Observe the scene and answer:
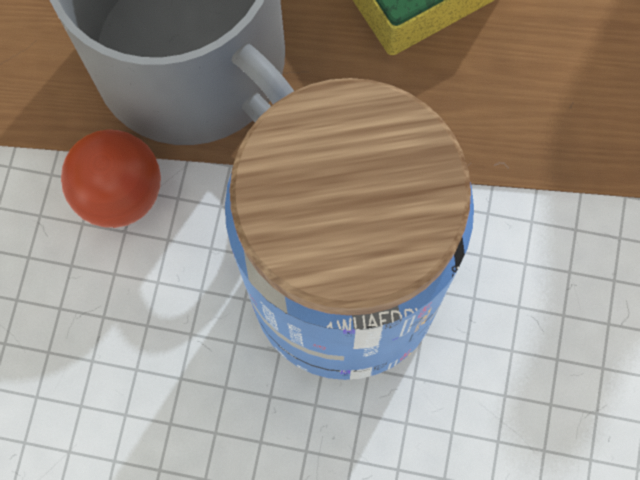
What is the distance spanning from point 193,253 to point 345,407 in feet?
0.318

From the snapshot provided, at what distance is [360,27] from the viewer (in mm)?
506

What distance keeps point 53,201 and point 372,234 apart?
0.212 metres

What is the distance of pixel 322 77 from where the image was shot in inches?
19.69

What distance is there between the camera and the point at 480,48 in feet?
1.650

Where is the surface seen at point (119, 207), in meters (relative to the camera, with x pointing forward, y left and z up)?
(0.450, 0.085, 0.014)

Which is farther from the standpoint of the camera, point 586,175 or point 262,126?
point 586,175

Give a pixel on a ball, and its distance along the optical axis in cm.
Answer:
(110,178), 44.5 cm

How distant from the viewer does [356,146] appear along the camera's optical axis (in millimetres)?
335

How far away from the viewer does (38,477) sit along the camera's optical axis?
456 millimetres

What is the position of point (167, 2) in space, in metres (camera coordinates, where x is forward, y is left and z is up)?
(0.506, 0.072, 0.113)

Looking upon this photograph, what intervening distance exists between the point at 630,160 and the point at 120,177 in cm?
23.0

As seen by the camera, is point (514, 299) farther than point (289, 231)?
Yes

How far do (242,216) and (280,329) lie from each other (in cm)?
7.0

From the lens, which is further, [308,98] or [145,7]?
[145,7]

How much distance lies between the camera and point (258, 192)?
33.2 centimetres

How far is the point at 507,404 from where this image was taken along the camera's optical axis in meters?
0.462

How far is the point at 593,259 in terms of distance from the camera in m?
0.478
